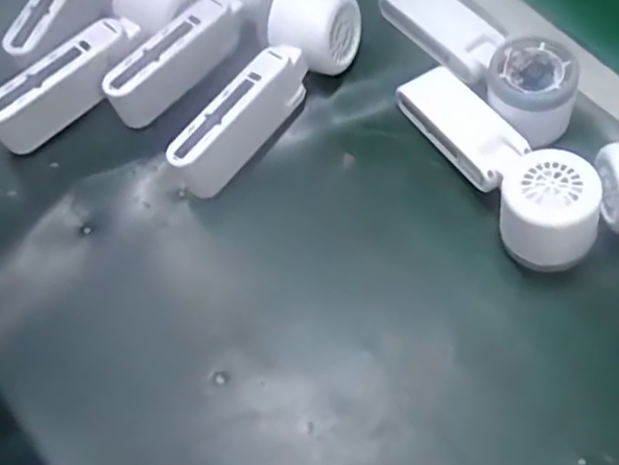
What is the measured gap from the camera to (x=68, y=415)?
1.273ft

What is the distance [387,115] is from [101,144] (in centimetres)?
18.9

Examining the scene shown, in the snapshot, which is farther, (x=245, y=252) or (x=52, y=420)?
(x=245, y=252)

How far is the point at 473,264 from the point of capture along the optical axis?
1.368 feet

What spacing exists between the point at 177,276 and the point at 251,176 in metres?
0.08

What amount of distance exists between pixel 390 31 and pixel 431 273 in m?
0.19

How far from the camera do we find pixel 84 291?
1.405ft

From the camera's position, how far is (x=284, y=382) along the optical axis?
1.317 feet

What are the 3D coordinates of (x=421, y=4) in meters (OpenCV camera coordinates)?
(0.079, -0.162, 0.481)

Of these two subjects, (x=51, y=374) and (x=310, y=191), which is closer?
(x=51, y=374)

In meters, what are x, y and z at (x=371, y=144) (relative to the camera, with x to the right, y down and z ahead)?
(0.042, -0.060, 0.467)

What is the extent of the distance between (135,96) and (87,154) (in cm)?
5.1

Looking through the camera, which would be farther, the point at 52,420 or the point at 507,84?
the point at 507,84

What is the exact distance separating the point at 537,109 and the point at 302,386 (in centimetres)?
22.0

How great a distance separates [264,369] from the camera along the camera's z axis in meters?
0.41

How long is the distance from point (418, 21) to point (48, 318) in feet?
0.99

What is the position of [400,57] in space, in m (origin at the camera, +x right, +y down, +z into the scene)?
(0.065, -0.124, 0.486)

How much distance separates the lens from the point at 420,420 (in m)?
0.38

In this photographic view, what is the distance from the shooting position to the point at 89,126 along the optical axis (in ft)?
1.58

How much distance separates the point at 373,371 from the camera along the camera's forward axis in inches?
15.65

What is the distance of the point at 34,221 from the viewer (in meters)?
0.46
